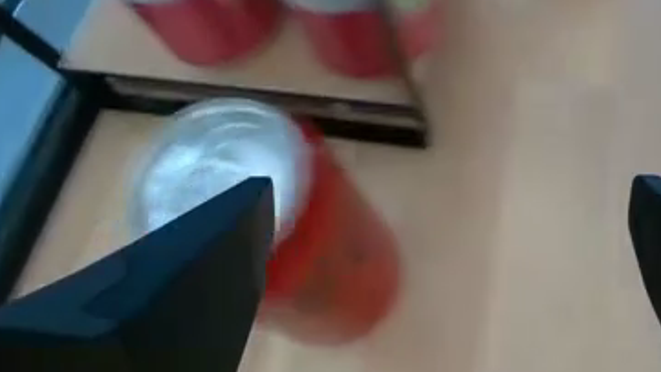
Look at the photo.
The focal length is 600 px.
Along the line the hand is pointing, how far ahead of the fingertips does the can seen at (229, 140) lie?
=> roughly 2.5 inches
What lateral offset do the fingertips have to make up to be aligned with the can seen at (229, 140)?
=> left 2.3 inches
